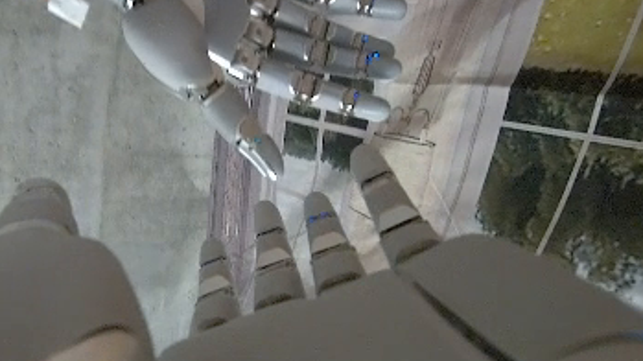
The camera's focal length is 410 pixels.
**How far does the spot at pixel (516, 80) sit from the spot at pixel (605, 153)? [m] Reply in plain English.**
Measured in 3D, the distance from the spot at pixel (605, 153) to the spot at pixel (516, 80) is 0.104 metres.

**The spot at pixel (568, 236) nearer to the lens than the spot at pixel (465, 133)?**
Yes.

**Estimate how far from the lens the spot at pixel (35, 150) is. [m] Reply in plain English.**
The estimated depth of the spot at pixel (35, 150) from the camera is 0.683 metres.

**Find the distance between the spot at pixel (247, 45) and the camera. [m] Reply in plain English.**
The estimated depth of the spot at pixel (247, 45) from the camera is 0.273 metres.

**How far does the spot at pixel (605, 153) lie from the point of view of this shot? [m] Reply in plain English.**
The estimated depth of the spot at pixel (605, 153) from the camera is 0.431 metres.

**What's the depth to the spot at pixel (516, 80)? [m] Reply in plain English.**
The distance from the camera to the spot at pixel (516, 80) is 0.488 metres.

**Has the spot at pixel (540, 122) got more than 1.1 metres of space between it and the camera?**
No.

